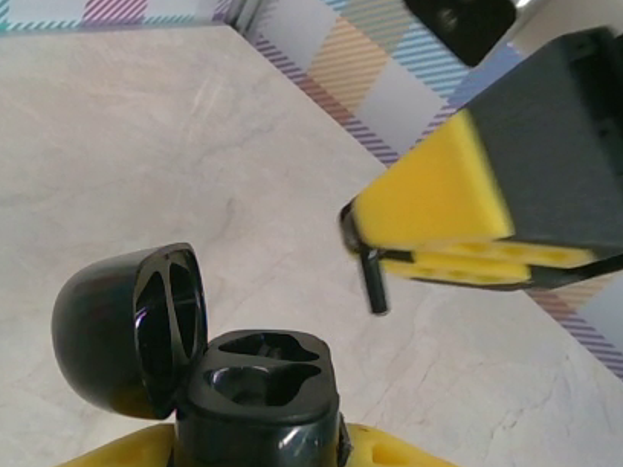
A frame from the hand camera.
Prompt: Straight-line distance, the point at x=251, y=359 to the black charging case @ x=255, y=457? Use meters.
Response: Straight-line distance, the point at x=251, y=359 to the black charging case @ x=255, y=457: 0.022 m.

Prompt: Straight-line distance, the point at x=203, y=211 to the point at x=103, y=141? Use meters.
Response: Straight-line distance, the point at x=203, y=211 to the point at x=103, y=141: 0.102 m.

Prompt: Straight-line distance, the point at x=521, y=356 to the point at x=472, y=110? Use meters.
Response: Straight-line distance, the point at x=521, y=356 to the point at x=472, y=110: 0.452 m.

